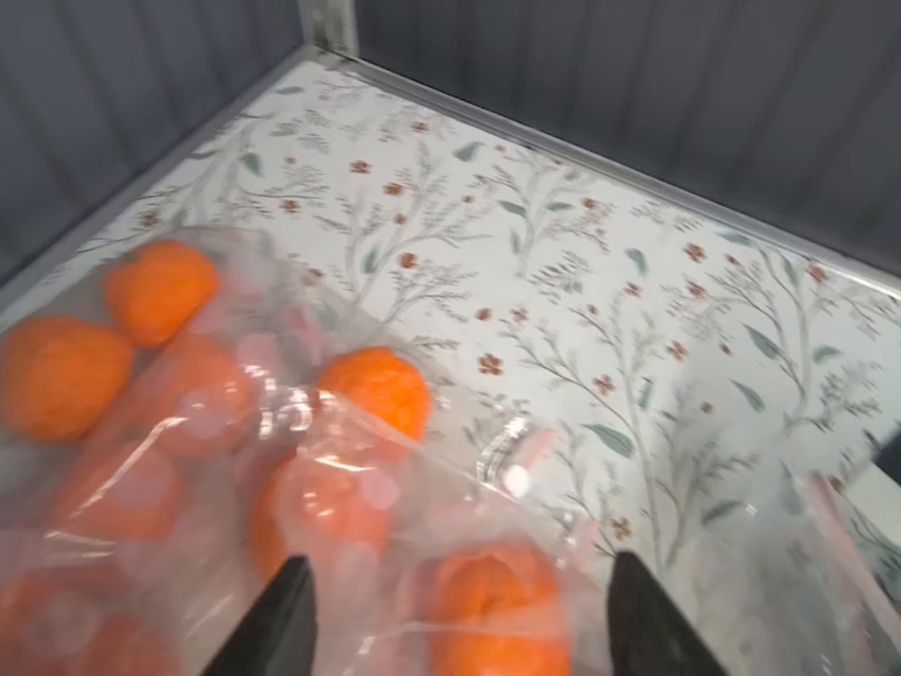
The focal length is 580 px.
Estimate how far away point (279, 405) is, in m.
0.332
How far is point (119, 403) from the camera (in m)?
0.309
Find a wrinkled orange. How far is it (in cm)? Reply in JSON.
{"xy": [500, 653], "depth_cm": 24.5}
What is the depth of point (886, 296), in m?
0.449
